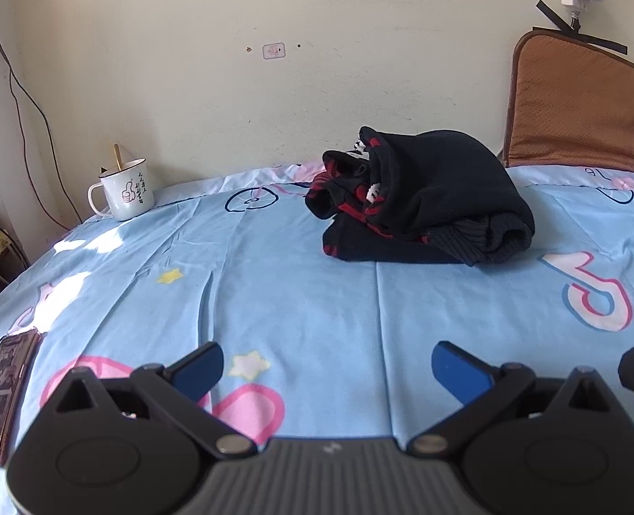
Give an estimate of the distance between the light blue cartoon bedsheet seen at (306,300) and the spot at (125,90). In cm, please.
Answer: 51.7 centimetres.
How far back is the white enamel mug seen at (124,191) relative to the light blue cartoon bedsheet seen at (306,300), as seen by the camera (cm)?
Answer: 21.6 centimetres.
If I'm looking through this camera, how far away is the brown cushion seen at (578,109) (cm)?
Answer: 38.1 centimetres.
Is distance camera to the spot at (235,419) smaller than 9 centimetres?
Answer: Nope.
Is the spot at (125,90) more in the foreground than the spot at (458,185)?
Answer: Nope.
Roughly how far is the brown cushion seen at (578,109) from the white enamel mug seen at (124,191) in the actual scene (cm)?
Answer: 76.2 centimetres.
